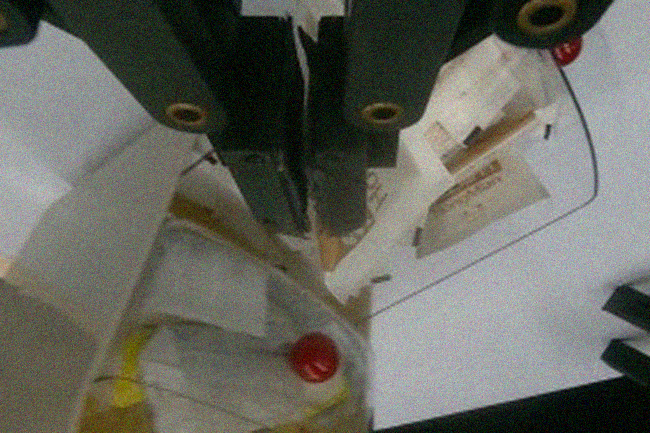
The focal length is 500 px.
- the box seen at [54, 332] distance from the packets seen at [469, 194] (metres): 0.18
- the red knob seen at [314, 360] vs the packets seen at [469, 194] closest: red knob
